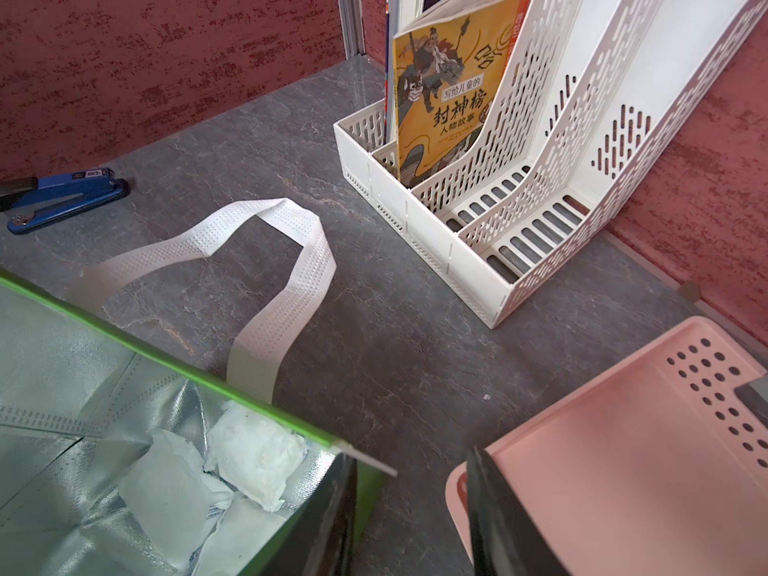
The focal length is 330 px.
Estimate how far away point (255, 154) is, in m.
0.555
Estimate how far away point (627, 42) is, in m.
0.322
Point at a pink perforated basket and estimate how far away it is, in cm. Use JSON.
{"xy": [652, 452], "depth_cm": 32.5}
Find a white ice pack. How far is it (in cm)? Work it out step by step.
Pixel: (255, 452)
Opposite edges: (209, 430), (289, 476)
Apparent size = sqrt((289 - 209)**2 + (476 - 430)**2) = 92 px
Physical size ~ 8.6 cm
Distance = focal length * physical size / apparent size = 330 * 8.6 / 92 = 30.8 cm
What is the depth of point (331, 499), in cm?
7.4
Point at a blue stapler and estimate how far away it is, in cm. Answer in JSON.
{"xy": [58, 195], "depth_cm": 46.8}
